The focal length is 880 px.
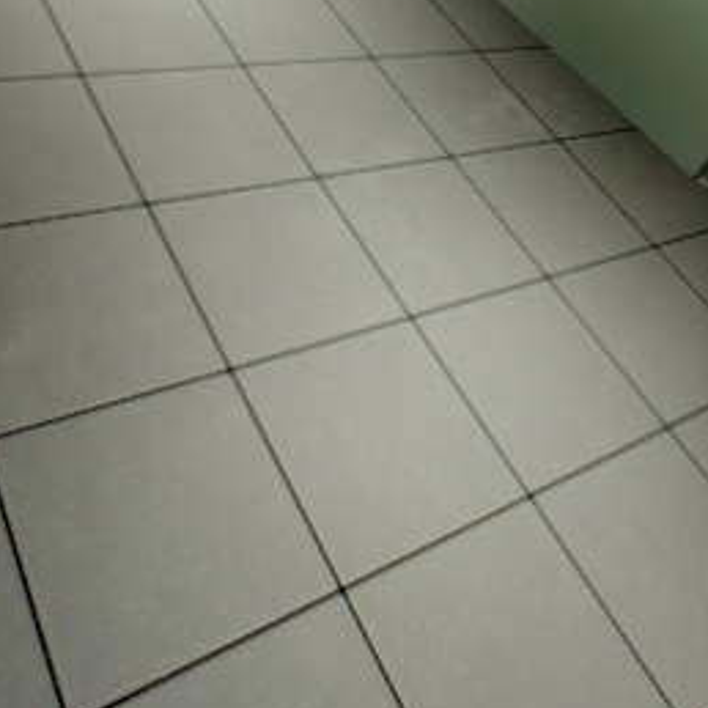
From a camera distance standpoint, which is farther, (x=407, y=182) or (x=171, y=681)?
(x=407, y=182)

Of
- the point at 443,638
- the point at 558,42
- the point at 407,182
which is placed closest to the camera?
the point at 443,638

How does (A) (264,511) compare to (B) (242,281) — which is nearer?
(A) (264,511)

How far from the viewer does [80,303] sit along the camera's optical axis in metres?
1.92

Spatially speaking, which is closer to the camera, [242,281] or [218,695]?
[218,695]

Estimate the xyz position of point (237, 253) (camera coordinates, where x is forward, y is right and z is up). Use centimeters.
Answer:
(215, -28, 25)

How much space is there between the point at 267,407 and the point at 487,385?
56 centimetres

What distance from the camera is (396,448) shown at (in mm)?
1979

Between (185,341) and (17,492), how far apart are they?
456 mm

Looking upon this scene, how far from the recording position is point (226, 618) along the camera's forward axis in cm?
166

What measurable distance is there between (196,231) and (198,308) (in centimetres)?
23

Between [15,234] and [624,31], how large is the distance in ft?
7.25

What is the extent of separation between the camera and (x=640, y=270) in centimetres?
265

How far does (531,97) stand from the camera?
3054 millimetres

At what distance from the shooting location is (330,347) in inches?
81.7

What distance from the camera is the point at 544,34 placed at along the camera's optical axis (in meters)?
3.26

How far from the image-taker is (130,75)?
2.40 meters

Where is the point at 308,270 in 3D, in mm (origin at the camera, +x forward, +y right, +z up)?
(2193, -110, 219)

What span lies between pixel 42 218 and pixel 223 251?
1.38 ft

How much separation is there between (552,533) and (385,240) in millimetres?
837

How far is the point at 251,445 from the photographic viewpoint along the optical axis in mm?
1864

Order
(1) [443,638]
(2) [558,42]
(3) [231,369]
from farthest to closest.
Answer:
(2) [558,42], (3) [231,369], (1) [443,638]

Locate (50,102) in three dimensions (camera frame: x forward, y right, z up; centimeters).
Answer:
(223, -79, 66)
